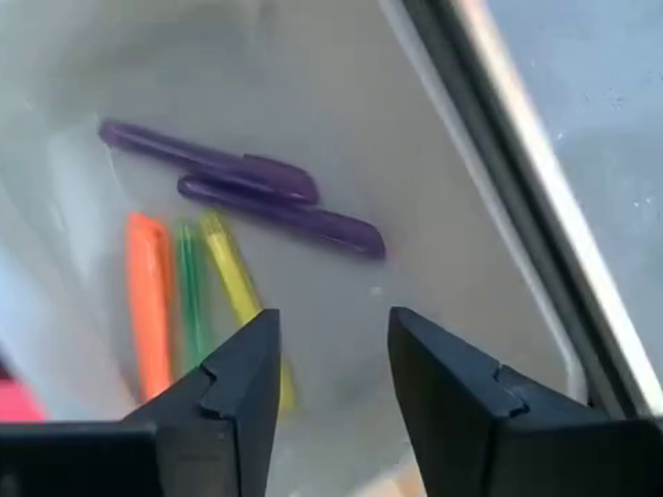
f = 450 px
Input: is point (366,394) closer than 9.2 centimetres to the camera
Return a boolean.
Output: false
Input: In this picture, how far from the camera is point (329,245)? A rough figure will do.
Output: Roughly 19 centimetres from the viewpoint.
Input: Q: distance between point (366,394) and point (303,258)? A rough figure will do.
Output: Looks like 6 centimetres.
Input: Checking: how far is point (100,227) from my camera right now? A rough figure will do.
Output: Around 17 centimetres.
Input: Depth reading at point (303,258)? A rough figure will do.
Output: 19 centimetres or so.
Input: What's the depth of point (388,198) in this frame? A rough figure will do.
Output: Approximately 18 centimetres.
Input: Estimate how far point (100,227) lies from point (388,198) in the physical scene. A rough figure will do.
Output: Roughly 12 centimetres in a straight line.
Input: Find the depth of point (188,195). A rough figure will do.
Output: Maybe 18 centimetres.
